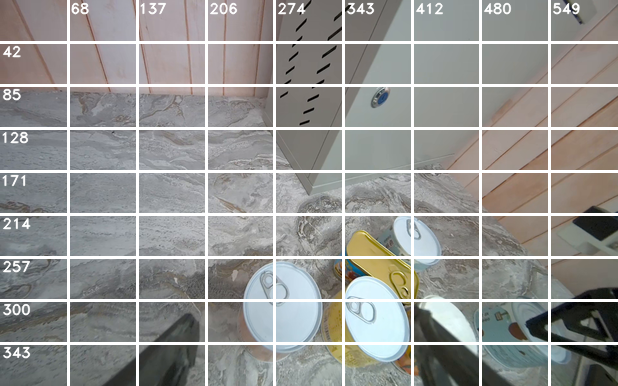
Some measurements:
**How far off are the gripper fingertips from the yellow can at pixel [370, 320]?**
I estimate 15.7 cm.

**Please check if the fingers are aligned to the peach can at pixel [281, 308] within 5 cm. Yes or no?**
No

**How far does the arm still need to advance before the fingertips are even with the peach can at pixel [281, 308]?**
Something like 7.5 cm.

